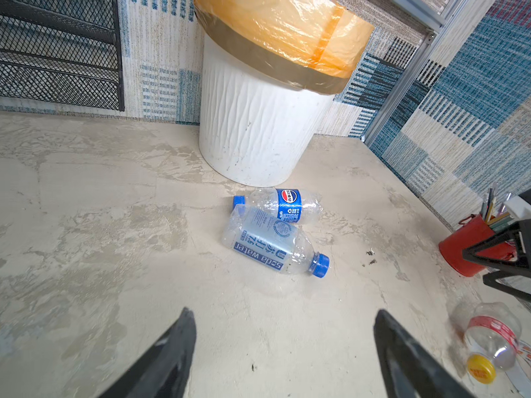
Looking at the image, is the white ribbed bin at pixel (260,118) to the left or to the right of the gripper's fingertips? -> left
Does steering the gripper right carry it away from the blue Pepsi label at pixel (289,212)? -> No.
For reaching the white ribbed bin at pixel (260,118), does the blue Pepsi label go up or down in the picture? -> up
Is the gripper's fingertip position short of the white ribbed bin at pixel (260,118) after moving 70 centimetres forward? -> No.
